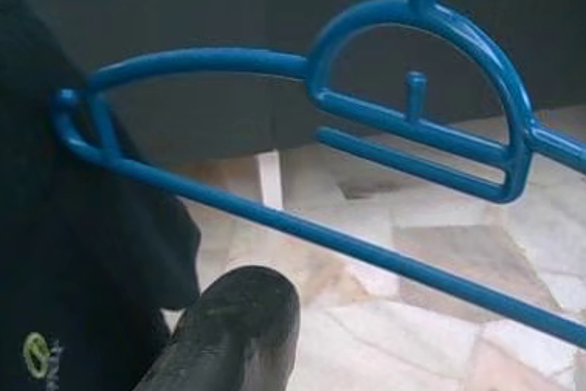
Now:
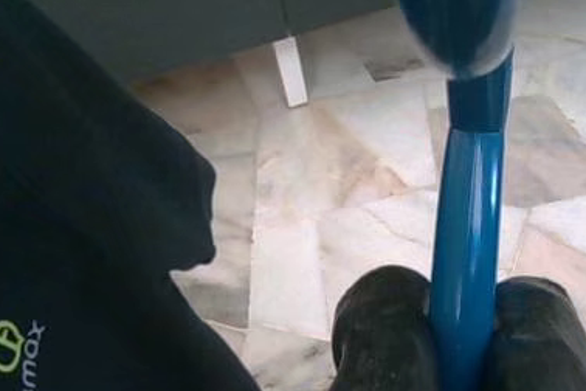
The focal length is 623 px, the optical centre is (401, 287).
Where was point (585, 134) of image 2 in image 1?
[534, 262]
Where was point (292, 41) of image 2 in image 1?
[275, 155]
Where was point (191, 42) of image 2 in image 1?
[186, 144]
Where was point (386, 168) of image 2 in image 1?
[351, 276]
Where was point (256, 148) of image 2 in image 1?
[229, 245]
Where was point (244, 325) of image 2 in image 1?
out of view
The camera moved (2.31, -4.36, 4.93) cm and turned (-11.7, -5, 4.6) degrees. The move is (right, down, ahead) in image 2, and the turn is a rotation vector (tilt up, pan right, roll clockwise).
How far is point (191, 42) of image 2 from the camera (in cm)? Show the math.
In image 1: (186, 144)
Lens distortion: small
Without the rotation = (186, 144) rotated by (11.7, 5, -4.6) degrees = (217, 25)
Parallax in x = 217 - 191 = 26 px
Pixels from centre = 217 - 401 = -184 px
Depth = (focal length * move right - pixels from centre * move ahead) / parallax = (623 * 2.31 - (-184) * 4.93) / 26 = (1439.13 - (-907.12)) / 26 = 2346.25 / 26 = 90.2 cm
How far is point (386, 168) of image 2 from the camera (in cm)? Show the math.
In image 1: (351, 276)
Lens distortion: small
Without the rotation = (351, 276) rotated by (11.7, 5, -4.6) degrees = (399, 149)
Parallax in y = 149 - 168 = -19 px
Pixels from centre = 149 - 287 = -138 px
Depth = (focal length * move down - pixels from centre * move ahead) / parallax = (623 * (-4.36) - (-138) * 4.93) / (-19) = (-2716.28 - (-680.34)) / (-19) = -2035.94 / (-19) = 107.2 cm
